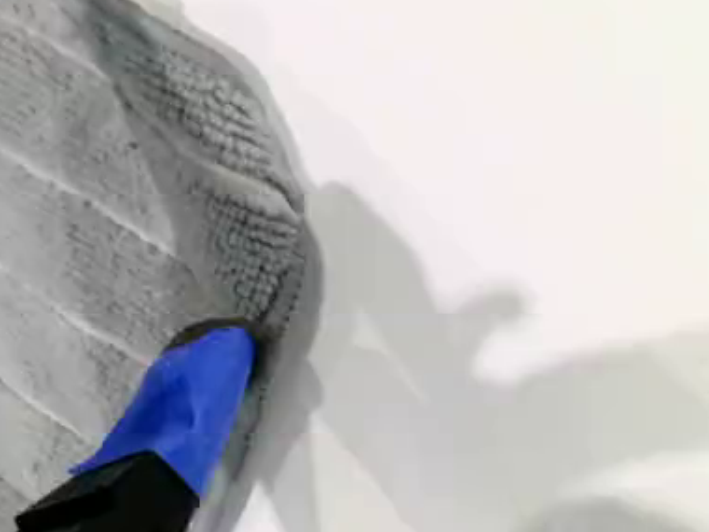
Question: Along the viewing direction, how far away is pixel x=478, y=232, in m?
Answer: 0.136

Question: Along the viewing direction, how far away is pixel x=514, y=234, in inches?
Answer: 5.3

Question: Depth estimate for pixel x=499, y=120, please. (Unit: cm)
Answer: 13.1

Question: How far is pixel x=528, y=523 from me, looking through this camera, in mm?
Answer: 145

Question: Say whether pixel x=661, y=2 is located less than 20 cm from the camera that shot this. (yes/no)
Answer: yes

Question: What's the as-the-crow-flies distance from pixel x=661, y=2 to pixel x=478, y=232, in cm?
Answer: 4.2

